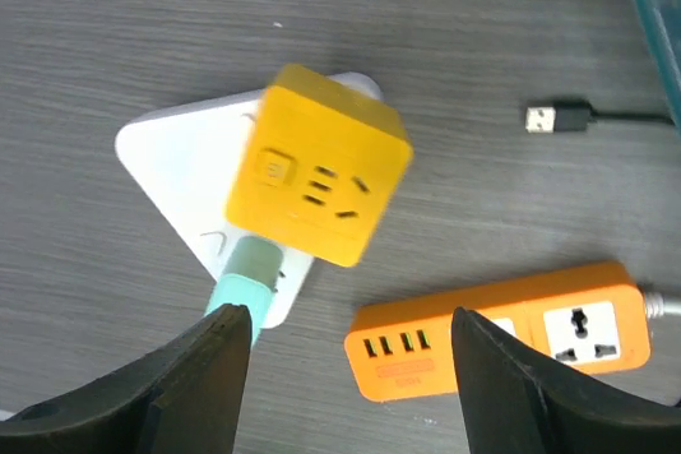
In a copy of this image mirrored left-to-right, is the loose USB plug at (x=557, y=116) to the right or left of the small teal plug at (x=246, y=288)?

left

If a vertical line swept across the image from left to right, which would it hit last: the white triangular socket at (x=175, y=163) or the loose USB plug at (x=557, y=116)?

the loose USB plug

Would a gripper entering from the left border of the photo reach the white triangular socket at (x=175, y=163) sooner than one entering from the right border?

yes

